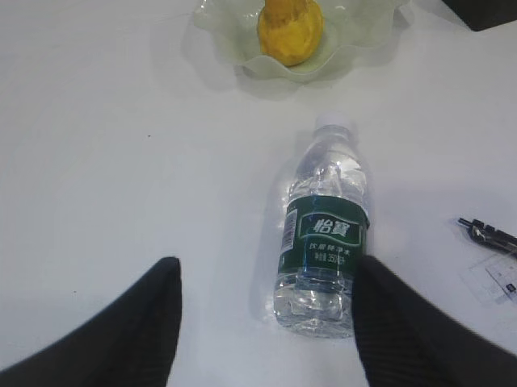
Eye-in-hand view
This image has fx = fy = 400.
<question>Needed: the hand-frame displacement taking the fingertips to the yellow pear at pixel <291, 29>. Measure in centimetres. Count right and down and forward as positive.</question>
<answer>(+2.7, -7.0, +31.4)</answer>
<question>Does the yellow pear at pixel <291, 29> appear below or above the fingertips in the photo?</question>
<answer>above</answer>
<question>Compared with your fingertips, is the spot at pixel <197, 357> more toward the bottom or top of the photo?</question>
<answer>bottom</answer>
